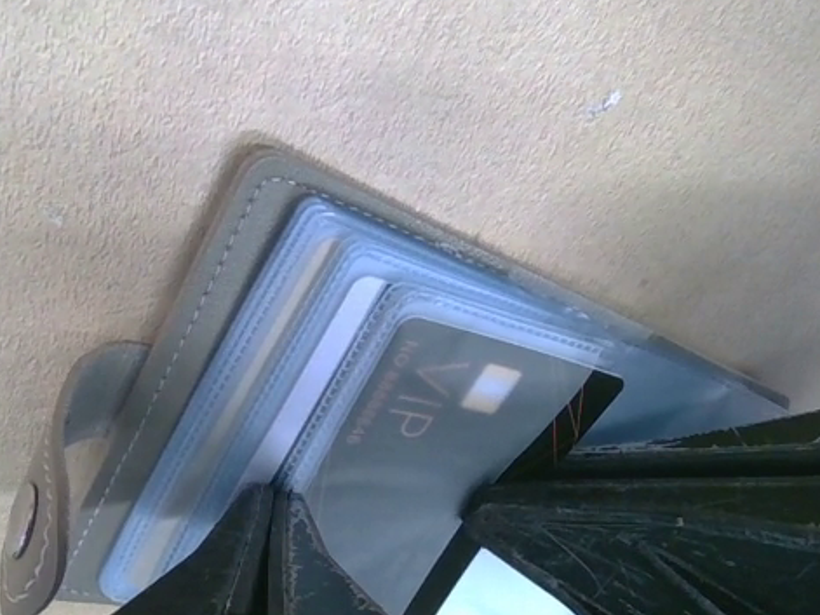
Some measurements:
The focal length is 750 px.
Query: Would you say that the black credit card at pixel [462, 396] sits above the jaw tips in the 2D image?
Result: Yes.
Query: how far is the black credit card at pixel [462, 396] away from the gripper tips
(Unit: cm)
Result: I'd put it at 4.4 cm.
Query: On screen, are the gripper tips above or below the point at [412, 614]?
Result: The gripper tips appear above the point at [412, 614] in the 2D image.
